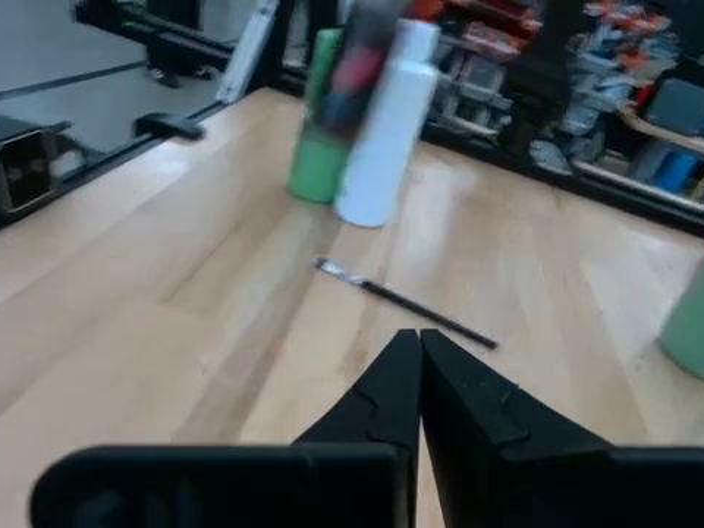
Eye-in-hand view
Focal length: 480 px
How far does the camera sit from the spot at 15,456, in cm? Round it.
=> 19
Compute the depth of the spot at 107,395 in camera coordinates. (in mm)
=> 220
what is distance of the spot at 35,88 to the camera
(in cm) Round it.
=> 240
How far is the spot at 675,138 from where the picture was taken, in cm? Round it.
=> 191
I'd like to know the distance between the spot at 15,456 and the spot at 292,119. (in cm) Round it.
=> 47
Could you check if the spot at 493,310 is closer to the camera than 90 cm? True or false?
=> true
